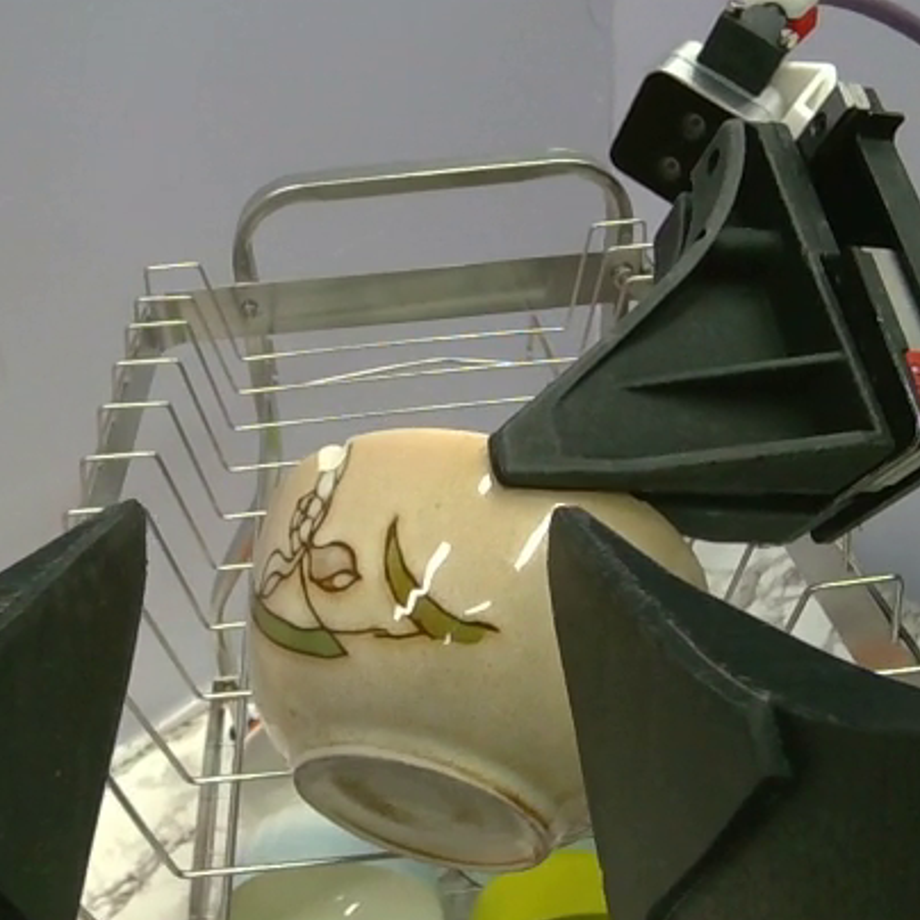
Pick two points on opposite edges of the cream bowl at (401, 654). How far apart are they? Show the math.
Real span ≈ 8.6 cm
Opposite edges: (365, 837), (511, 490)
Span in the image = √((511 − 365)² + (837 − 490)²) = 376 px
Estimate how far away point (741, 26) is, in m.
0.265
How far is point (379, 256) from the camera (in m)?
0.664
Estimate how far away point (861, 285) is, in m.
0.199
